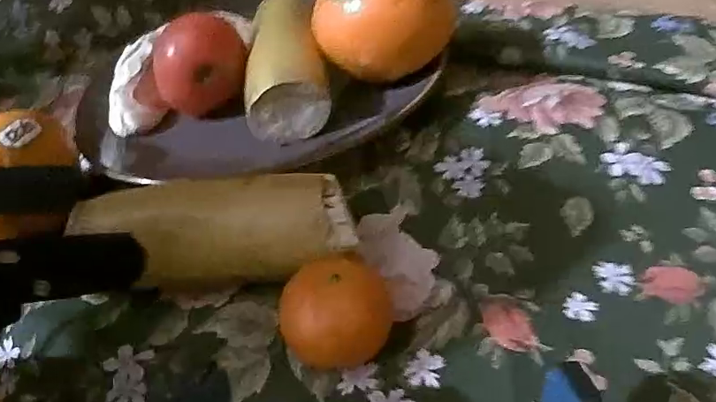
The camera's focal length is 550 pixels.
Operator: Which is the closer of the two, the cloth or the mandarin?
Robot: The mandarin
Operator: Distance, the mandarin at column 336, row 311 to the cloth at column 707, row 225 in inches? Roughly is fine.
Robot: About 6 inches
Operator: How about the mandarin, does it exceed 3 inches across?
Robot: Nope
